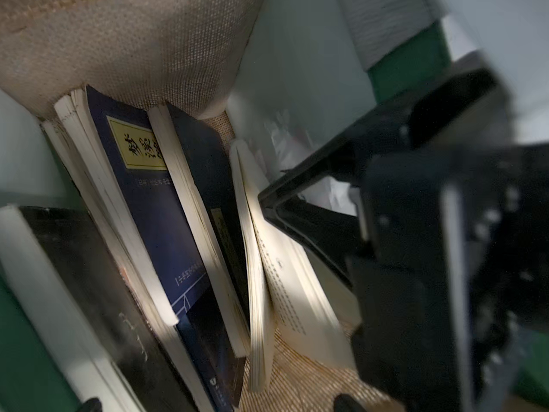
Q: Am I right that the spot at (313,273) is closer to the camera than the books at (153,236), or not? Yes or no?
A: yes
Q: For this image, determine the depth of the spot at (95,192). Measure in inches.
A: 6.1
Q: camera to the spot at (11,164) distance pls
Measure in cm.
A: 11.9
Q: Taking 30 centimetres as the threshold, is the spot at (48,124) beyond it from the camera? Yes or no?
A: no
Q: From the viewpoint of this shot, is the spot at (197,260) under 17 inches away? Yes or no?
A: yes
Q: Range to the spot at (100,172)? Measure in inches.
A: 5.9
